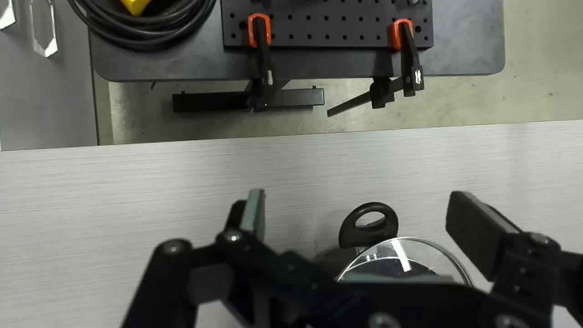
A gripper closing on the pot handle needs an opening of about 3 inches.
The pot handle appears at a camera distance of 18 inches.
